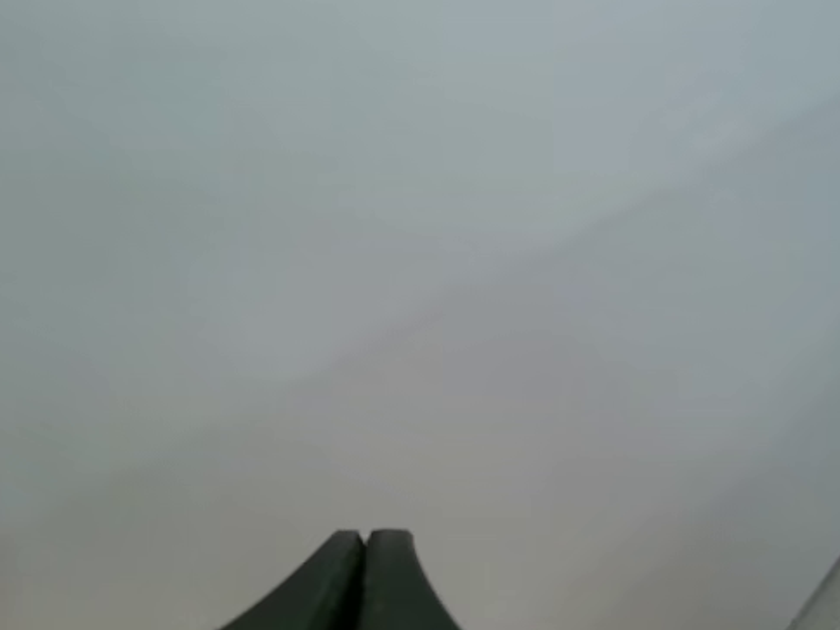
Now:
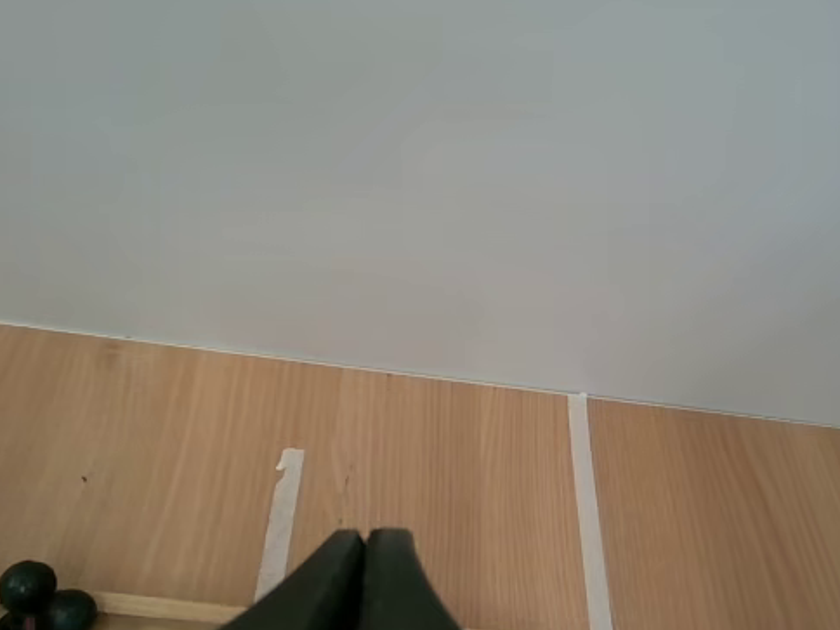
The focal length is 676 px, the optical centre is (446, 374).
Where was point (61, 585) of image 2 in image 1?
out of view
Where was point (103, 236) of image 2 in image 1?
[169, 606]
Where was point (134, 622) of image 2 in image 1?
out of view
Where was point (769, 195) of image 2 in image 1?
[568, 553]
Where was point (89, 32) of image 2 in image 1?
[182, 517]
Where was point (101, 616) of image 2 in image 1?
out of view
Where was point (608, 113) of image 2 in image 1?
[464, 527]
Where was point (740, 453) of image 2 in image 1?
out of view
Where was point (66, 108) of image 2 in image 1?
[162, 548]
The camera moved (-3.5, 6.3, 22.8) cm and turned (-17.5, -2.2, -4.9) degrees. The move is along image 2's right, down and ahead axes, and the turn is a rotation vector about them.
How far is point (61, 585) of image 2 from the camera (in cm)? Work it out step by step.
In image 1: out of view, so can't triangulate
Depth by eye ≈ 30.5 cm
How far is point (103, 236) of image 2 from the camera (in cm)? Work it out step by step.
In image 1: (169, 606)
Lens distortion: small
Without the rotation = (169, 606) rotated by (17.5, 2.2, 4.9) degrees = (203, 368)
Shift in y = 368 - 236 = 132 px
Pixels from centre = 368 - 374 = -6 px
Depth = (focal length * move down - pixels from centre * move ahead) / shift = (676 * 6.3 - (-6) * 22.8) / 132 = (4258.8 - (-136.8)) / 132 = 4395.6 / 132 = 33.3 cm
